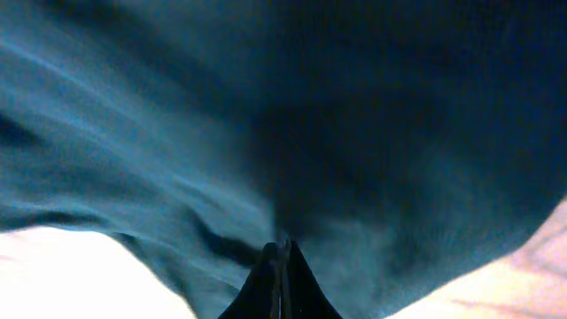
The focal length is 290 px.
> Can you tell me which is farther away, the spot at (226, 151) or the spot at (532, 31)?
spot at (226, 151)
> Please report the distance between the lens and the spot at (563, 115). (Unit: centimetres) Number only.
7.5
> I'd like to know the distance between the spot at (226, 151) and the spot at (295, 159). (Unit: centimetres) Number only.
2.5
